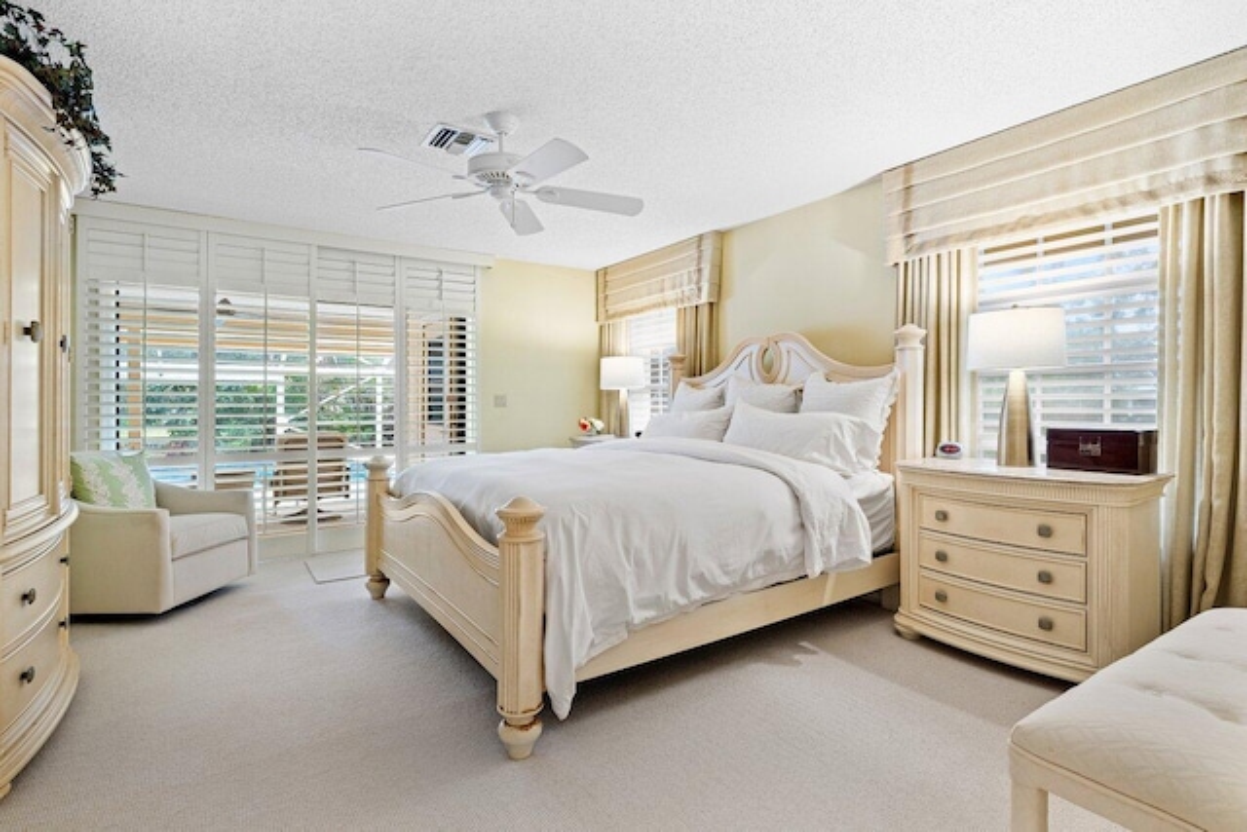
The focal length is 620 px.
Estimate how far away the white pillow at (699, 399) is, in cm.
454.3
